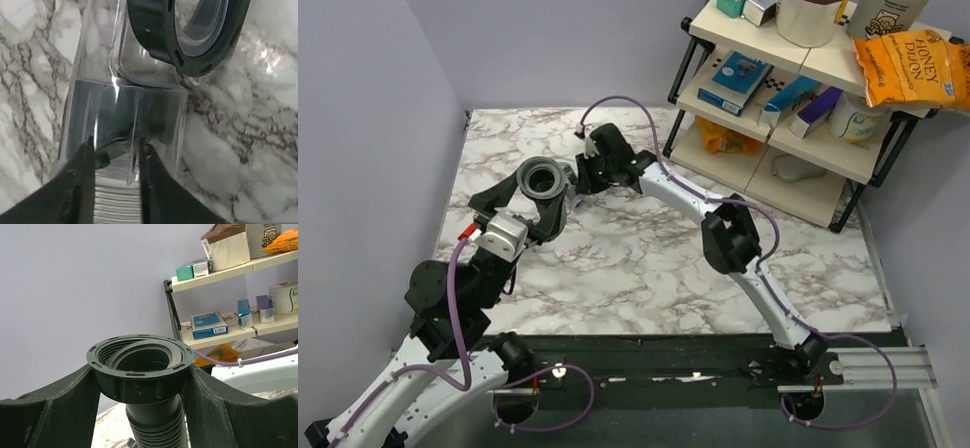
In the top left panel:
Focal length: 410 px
**Work out whether the surface at (200, 165) or the surface at (141, 3) is the more distant one.**
surface at (200, 165)

**What is the depth value of the surface at (270, 106), in centimeters? Digits only.**
18.3

**Report the point-to-point distance between the surface at (141, 3) and the surface at (237, 64). Report lengths in centimeters. Digits only.**
7.1

**how far away is the surface at (237, 64) from the camera in this shot
Report lengths in centimeters. Digits only.**
18.7

**Looking from the camera, how much further away is the surface at (3, 53) than the surface at (152, 122), in centimeters? Digits only.**
7.1

**How much distance separates the camera from the surface at (169, 100), in centimeters? Digits only.**
16.2

